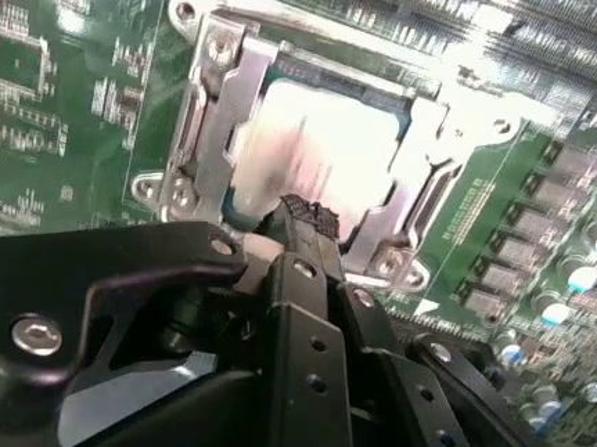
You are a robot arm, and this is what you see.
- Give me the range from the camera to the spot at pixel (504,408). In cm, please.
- 11.0 centimeters
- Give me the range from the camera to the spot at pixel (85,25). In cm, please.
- 15.5 centimeters
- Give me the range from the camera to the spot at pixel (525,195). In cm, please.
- 17.1 centimeters
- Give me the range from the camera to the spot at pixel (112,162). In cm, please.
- 17.3 centimeters
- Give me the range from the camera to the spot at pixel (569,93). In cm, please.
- 15.8 centimeters
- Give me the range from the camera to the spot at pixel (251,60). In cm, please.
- 15.1 centimeters
